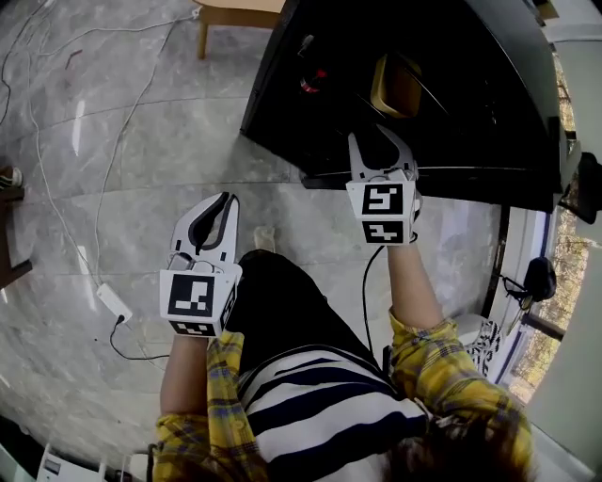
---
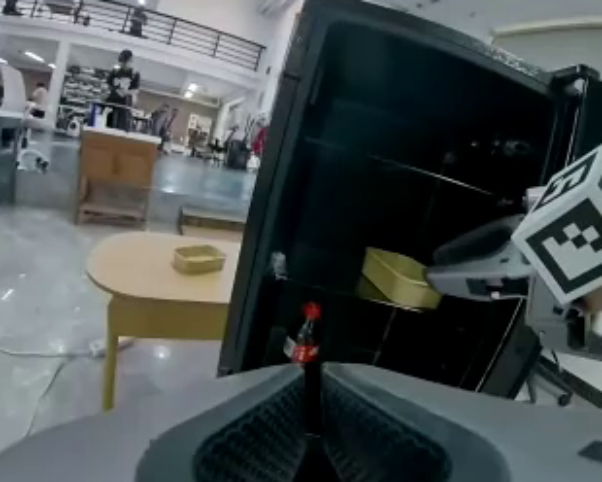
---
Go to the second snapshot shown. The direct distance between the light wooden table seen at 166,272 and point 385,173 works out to 25.5 inches.
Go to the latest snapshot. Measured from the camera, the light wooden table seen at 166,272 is 31.7 inches away.
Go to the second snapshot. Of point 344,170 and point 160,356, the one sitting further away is point 160,356.
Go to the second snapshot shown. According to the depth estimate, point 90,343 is 39.6 inches from the camera.
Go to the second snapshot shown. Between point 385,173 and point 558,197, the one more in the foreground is point 558,197.
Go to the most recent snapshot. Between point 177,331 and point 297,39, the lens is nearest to point 297,39.
